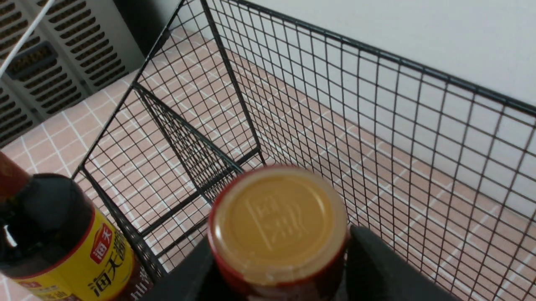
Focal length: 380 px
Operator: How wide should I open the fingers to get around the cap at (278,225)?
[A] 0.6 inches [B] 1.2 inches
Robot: B
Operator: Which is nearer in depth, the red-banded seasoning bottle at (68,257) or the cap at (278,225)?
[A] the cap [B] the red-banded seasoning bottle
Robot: A
